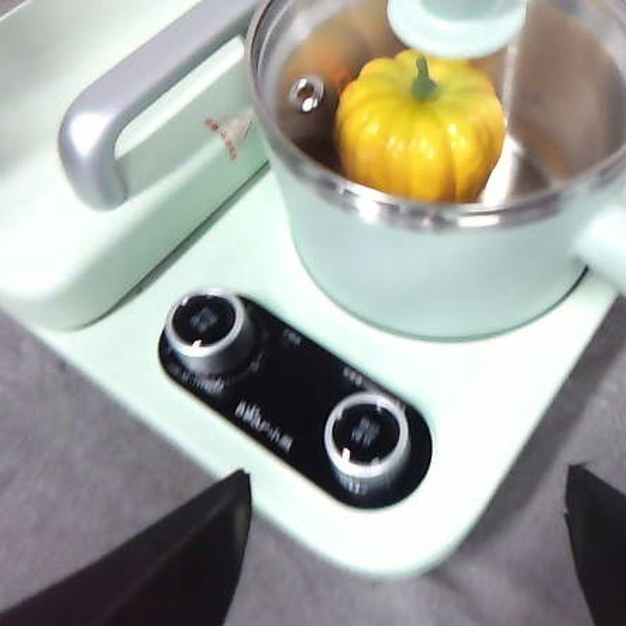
Q: Let me know the depth of the steamer at (x=437, y=269).
A) 23.6 cm B) 13.1 cm
A: A)
Q: Let me know the depth of the pumpkin at (x=419, y=126).
A) 3.9 cm B) 14.5 cm C) 7.6 cm D) 27.9 cm
A: D)
Q: What move in the plane perpendicular to the gripper's axis makes the tool tip face the pumpkin at (x=419, y=126) head-on?
A) right 0.5 cm; down 5.7 cm B) right 0.5 cm; up 5.7 cm
A: B)
Q: Relative to my gripper, is the steamer at (x=437, y=269) on the left or the right?
A) right B) left
A: A)
